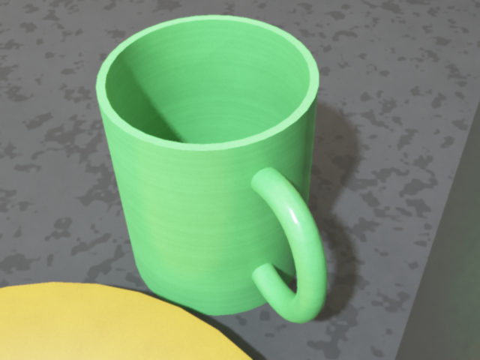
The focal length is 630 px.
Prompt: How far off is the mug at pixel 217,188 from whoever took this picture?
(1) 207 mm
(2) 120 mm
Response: 1

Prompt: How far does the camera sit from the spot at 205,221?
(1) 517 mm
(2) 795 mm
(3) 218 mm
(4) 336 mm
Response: 3

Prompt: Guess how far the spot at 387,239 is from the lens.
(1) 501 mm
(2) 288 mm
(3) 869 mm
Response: 2

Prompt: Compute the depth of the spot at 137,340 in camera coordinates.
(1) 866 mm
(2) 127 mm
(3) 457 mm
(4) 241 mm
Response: 4

